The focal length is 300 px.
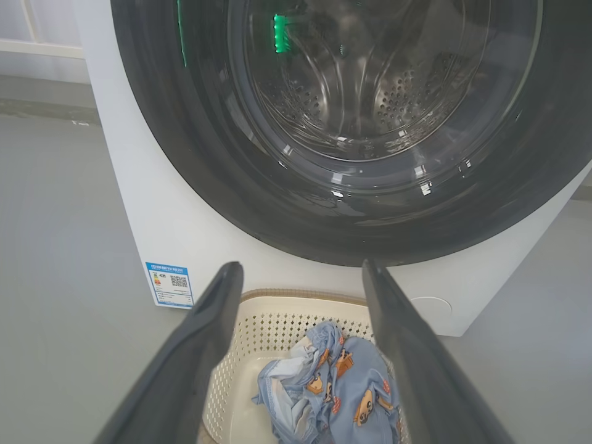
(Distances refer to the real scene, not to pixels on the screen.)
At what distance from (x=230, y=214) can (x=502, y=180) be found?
317 millimetres

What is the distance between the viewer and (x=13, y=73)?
3.797 feet

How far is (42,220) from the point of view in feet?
2.34

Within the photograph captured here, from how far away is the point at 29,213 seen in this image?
72.5 cm

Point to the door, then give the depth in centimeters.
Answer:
(212, 153), 33.9 centimeters

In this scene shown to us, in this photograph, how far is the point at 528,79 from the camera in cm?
27.9

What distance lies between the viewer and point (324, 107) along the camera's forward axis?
1.224ft

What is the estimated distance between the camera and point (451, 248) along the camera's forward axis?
14.90 inches

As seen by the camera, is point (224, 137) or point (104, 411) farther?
point (104, 411)

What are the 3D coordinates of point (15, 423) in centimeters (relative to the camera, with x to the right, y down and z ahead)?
(-37.4, 27.0, 40.8)

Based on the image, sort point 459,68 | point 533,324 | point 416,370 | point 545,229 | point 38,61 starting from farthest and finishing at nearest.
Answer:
point 38,61, point 533,324, point 545,229, point 459,68, point 416,370

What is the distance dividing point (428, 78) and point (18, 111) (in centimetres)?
138.6

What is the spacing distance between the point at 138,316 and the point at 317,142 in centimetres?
43.5

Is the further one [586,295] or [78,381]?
[586,295]

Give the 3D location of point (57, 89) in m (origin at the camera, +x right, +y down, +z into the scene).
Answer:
(-0.890, -0.493, 1.142)

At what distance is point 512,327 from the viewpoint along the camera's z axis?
61.9 centimetres

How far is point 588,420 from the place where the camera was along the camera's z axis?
47.7cm

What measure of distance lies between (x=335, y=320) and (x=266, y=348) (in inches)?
4.87
